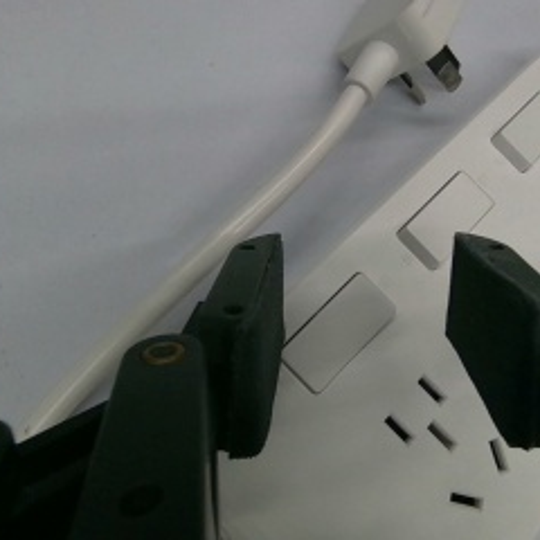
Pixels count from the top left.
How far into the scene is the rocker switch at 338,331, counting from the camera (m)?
roughly 0.119 m
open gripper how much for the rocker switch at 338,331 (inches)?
roughly 0.6 in
